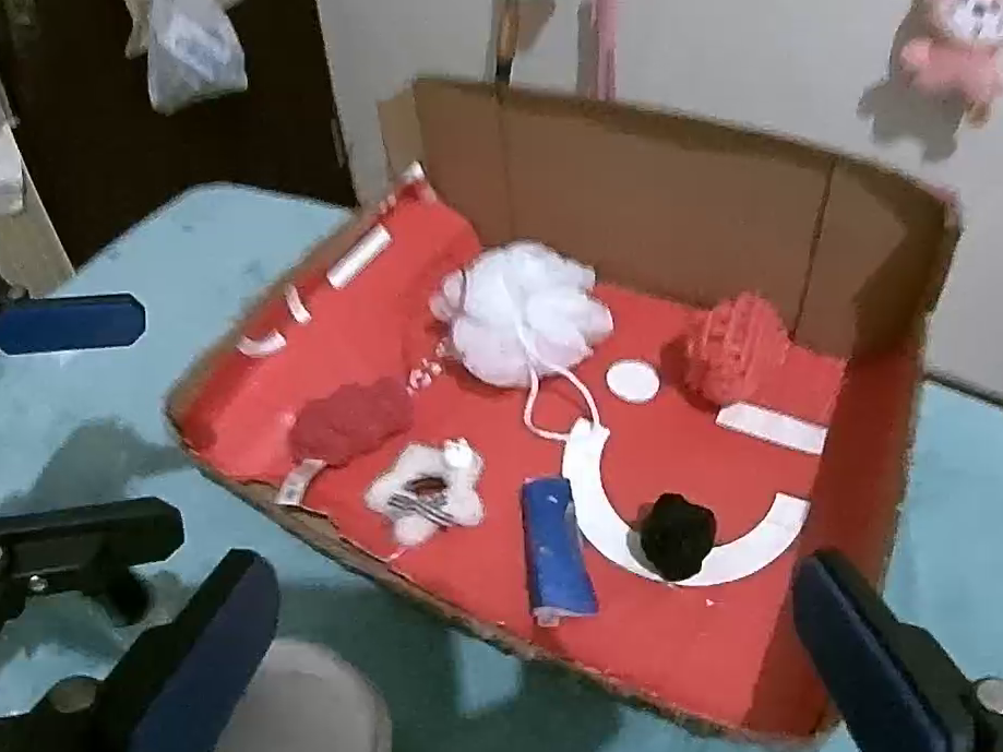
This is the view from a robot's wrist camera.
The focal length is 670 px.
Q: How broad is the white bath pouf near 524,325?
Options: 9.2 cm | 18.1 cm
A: 9.2 cm
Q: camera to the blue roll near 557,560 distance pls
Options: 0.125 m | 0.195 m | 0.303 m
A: 0.303 m
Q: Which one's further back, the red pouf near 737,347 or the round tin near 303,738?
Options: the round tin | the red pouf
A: the red pouf
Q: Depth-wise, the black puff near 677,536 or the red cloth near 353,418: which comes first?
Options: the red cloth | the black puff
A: the black puff
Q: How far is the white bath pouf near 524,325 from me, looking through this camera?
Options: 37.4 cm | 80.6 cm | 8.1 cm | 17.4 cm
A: 37.4 cm
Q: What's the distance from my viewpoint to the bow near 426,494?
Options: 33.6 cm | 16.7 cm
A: 33.6 cm
